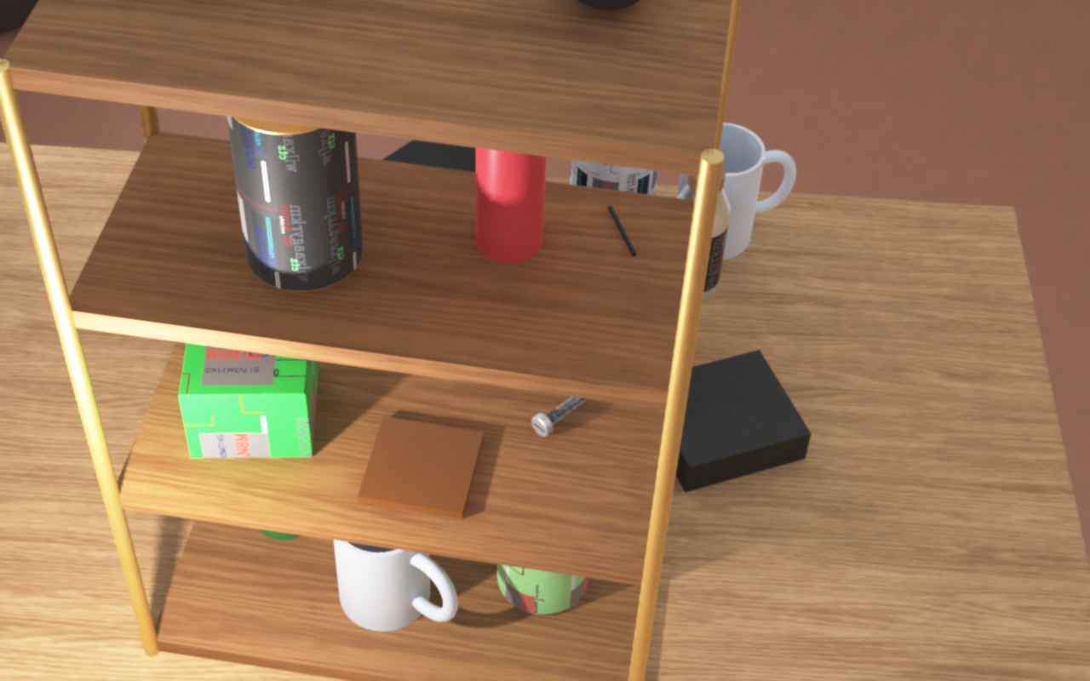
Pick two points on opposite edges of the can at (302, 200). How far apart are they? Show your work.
True span ≈ 6.4 cm
Edge pixels: (239, 205), (360, 197)
Span in pixels = √((360 − 239)² + (205 − 197)²) = 121 px
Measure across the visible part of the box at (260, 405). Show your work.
True span ≈ 8.4 cm
Edge pixels: (179, 399), (315, 409)
Span in pixels = √((315 − 179)² + (409 − 399)²) = 136 px
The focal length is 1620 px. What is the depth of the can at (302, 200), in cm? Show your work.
Depth = focal length × true span / span in pixels = 1620 × 6.4 / 121 = 85.7 cm
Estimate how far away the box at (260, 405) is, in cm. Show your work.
Depth = focal length × true span / span in pixels = 1620 × 8.4 / 136 = 100.1 cm
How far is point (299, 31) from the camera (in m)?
0.794
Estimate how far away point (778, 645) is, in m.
1.165
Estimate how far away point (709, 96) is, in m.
0.771
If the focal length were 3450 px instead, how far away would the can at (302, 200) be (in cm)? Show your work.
Depth = focal length × true span / span in pixels = 3450 × 6.4 / 121 = 182.5 cm
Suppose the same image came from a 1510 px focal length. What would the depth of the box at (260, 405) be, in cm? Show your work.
Depth = focal length × true span / span in pixels = 1510 × 8.4 / 136 = 93.3 cm
